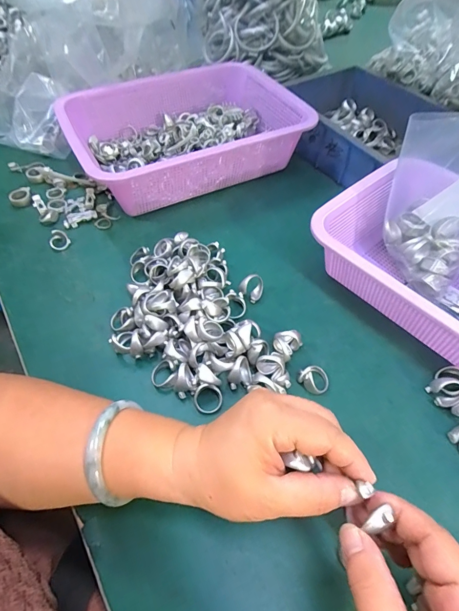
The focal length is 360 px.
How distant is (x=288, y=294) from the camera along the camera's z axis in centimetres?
39.2

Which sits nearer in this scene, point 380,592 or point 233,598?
point 380,592

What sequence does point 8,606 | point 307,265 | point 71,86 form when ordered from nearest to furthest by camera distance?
point 8,606 < point 307,265 < point 71,86

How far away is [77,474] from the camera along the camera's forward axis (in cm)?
23.0

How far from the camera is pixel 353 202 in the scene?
0.382 metres

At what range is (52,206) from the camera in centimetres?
45.8

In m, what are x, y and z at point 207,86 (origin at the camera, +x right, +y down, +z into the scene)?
(-0.036, -0.356, 0.575)

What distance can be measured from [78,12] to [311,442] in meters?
0.607

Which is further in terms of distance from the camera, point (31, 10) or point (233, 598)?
point (31, 10)

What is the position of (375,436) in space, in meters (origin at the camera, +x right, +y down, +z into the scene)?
(0.122, 0.109, 0.298)

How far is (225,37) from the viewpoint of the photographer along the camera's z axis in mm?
593

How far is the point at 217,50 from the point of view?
63.5cm

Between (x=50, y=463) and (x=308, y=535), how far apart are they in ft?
0.613

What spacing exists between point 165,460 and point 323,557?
136mm

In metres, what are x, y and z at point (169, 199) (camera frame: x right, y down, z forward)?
(-0.077, -0.137, 0.459)

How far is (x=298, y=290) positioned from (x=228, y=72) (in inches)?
16.02

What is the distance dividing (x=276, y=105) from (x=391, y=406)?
0.441 metres

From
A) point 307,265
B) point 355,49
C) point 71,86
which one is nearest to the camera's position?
point 307,265

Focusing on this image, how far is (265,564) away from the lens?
0.810 feet

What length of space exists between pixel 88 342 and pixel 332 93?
54.3cm

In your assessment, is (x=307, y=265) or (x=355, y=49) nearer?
(x=307, y=265)

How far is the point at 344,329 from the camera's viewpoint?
0.364m

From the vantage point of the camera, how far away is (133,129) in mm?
535
